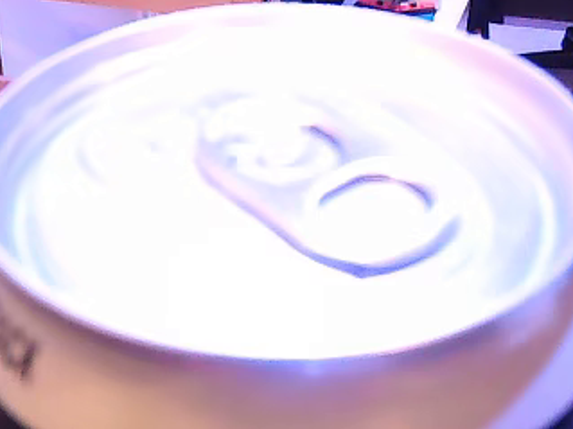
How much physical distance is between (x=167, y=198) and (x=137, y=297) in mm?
11

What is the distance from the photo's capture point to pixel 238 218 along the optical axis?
0.07 m

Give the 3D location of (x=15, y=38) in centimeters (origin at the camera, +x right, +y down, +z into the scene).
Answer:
(-31.8, -20.5, 96.6)

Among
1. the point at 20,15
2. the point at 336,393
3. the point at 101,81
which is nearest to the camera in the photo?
the point at 336,393

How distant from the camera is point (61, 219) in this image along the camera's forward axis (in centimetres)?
6.6

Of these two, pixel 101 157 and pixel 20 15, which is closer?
pixel 101 157

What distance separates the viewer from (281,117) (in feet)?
0.25

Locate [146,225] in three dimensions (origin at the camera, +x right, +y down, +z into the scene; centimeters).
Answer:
(-1.1, 0.1, 6.6)

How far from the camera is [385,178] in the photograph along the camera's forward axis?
0.232 ft

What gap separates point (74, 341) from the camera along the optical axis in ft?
0.19

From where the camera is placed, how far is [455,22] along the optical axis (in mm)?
1845

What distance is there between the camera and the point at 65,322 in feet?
0.19

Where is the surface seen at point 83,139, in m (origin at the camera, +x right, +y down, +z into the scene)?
(-0.018, -0.007, 0.074)

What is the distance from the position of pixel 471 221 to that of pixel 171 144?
2.7 centimetres

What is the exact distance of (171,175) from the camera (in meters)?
0.07

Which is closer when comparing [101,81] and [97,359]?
[97,359]

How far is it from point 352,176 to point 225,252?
0.045 ft

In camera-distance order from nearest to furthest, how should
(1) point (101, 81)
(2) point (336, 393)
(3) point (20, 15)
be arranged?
(2) point (336, 393) < (1) point (101, 81) < (3) point (20, 15)

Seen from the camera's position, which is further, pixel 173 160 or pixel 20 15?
pixel 20 15

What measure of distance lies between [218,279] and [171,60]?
32 millimetres

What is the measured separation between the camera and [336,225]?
0.07m

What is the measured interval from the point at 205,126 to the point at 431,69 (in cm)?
2.4
